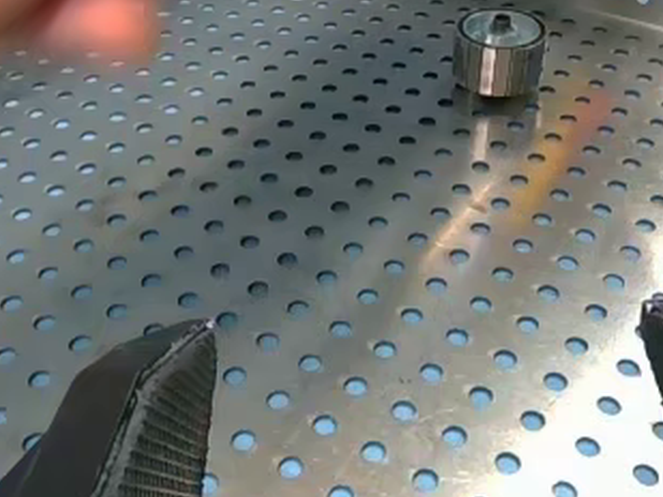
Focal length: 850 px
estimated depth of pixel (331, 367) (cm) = 24.1
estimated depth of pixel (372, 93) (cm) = 34.9
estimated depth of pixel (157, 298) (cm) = 26.5
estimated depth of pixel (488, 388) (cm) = 23.4
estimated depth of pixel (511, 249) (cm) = 27.6
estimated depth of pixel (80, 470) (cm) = 7.1
